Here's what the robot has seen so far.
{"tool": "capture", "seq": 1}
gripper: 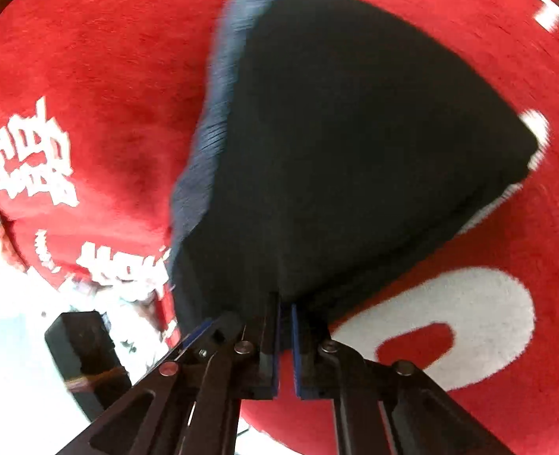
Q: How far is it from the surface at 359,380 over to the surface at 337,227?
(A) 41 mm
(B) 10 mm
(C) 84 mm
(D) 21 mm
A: C
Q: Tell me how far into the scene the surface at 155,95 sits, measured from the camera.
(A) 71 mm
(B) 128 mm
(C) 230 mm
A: C
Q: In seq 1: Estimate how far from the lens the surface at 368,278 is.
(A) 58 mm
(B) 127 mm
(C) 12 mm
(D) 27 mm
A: B
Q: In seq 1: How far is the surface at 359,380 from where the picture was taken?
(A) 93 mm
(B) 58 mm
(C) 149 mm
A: B
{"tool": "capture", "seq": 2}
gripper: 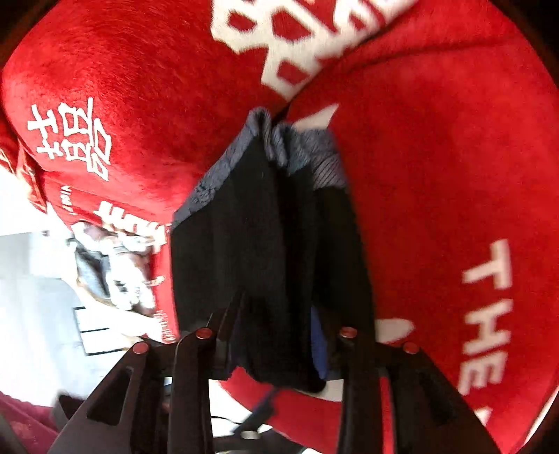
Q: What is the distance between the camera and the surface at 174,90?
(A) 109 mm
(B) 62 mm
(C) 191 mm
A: C
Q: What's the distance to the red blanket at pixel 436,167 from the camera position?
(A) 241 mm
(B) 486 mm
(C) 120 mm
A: C
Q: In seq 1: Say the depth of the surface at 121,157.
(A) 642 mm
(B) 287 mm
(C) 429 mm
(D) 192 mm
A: B
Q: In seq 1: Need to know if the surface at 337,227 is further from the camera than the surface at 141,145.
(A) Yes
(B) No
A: B
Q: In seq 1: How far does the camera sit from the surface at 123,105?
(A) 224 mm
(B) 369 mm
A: A
